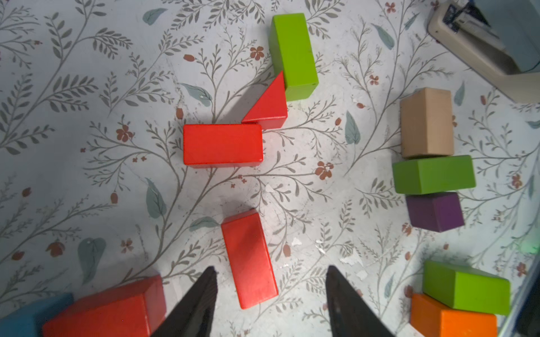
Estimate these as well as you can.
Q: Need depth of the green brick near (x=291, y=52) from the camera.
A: ~15.9 cm
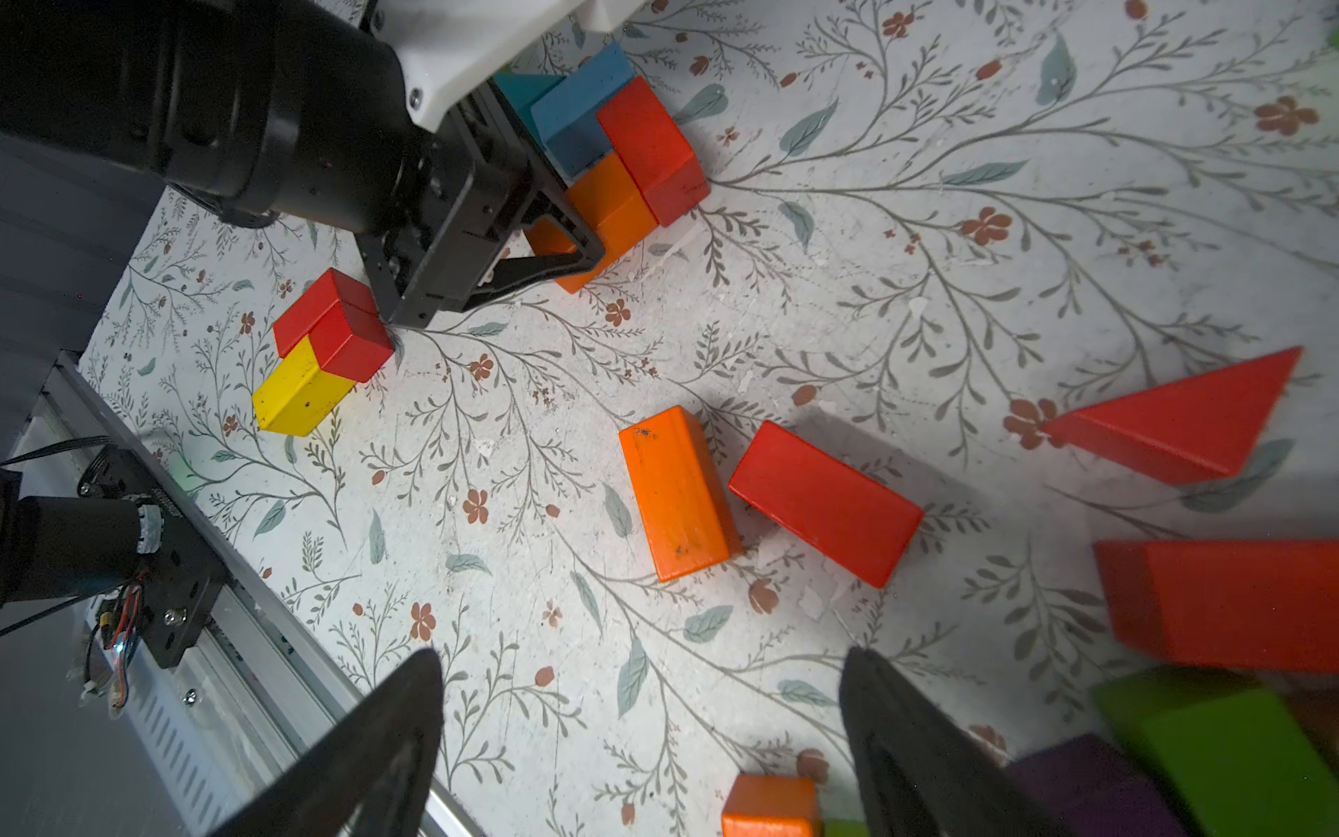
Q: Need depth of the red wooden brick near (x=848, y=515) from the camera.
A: ~16.0 cm
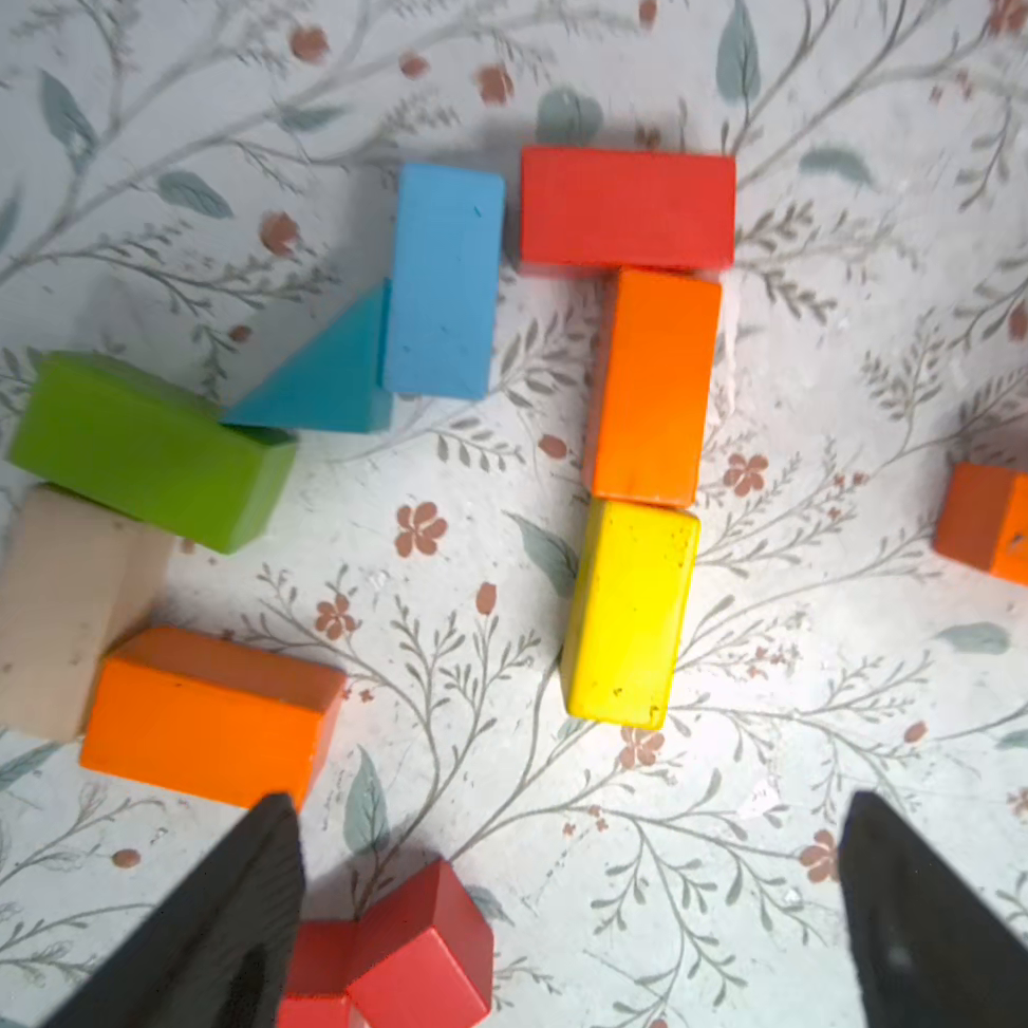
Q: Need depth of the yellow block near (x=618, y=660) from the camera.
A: ~19.6 cm
